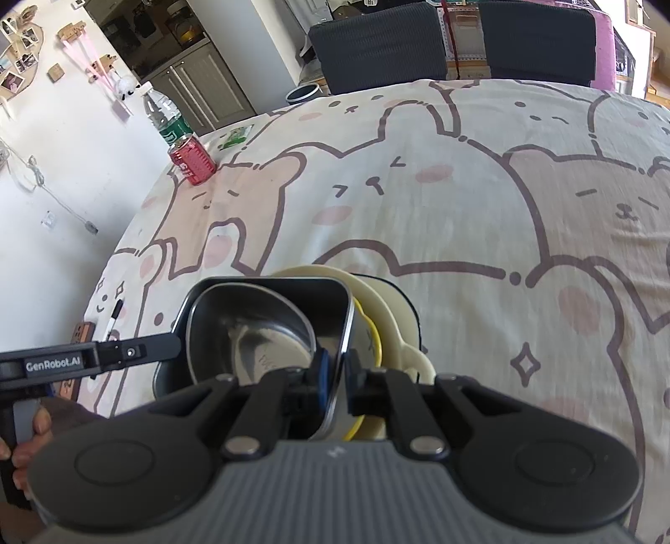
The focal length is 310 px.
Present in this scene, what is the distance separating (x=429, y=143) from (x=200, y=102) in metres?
2.609

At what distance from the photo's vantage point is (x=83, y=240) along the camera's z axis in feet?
2.699

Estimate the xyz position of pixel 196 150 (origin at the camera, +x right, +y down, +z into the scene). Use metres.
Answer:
(-0.266, -0.257, 0.518)

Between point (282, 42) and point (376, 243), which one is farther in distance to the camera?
point (282, 42)

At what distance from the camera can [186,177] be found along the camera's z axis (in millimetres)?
553

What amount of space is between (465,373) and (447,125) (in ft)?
1.199

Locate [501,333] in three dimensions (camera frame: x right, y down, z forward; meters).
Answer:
(0.148, 0.044, 0.246)

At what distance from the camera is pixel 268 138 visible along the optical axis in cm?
56.2

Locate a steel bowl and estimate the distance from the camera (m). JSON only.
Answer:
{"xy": [255, 330], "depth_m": 0.208}

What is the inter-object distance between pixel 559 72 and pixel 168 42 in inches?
114.17

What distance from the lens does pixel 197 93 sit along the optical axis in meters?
2.103

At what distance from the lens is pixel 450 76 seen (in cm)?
163.1

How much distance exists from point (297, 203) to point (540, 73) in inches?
37.79

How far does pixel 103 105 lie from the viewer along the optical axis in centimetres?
79.5

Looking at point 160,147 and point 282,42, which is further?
point 282,42

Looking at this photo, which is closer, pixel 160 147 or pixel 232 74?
pixel 160 147

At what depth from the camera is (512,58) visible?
2.232 ft

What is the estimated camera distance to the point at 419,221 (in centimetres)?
33.7
